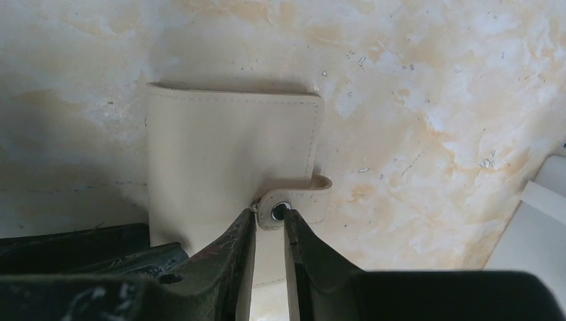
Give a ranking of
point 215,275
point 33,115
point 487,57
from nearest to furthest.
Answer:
1. point 215,275
2. point 33,115
3. point 487,57

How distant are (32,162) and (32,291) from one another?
0.430 ft

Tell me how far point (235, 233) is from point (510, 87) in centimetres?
17.8

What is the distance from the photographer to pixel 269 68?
0.478ft

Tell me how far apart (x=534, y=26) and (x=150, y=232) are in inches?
8.80

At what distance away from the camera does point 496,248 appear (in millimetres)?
245

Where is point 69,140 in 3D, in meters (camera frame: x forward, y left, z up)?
(0.135, 0.090, 0.008)

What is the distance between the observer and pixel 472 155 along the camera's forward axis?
0.20 metres

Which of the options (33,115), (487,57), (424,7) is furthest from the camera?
(487,57)

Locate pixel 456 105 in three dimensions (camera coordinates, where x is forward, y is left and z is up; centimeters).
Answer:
(18.2, -9.6, 3.0)

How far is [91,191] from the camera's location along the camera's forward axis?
0.15 m

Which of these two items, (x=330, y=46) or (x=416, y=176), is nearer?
(x=330, y=46)

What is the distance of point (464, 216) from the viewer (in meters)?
0.22

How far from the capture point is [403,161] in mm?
188

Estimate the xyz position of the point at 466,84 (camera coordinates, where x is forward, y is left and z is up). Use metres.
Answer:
(0.178, -0.100, 0.041)

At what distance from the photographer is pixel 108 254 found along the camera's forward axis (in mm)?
138

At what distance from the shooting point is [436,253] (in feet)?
0.76

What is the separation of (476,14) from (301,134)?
10.7 centimetres

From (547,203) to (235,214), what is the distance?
7.84 inches

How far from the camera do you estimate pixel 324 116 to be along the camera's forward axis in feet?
0.53

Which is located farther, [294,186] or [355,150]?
[355,150]

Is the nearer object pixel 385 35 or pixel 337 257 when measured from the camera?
pixel 337 257

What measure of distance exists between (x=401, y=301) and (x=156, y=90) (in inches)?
4.81
